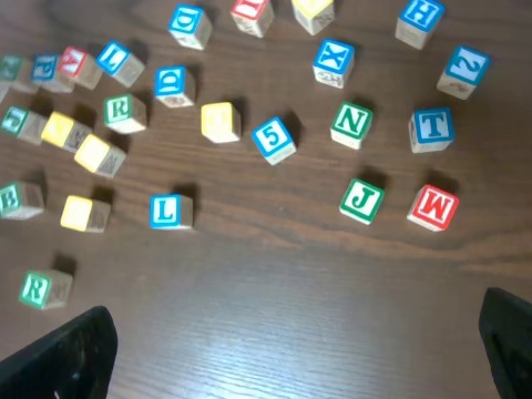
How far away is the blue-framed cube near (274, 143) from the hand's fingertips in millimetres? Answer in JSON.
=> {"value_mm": 252}
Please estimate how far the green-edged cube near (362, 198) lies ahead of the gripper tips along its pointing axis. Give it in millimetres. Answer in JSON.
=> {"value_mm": 212}
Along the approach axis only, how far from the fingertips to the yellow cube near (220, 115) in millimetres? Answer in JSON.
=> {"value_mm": 275}
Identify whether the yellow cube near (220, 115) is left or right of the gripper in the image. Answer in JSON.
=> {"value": "left"}
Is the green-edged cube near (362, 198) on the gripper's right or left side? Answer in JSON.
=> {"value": "right"}
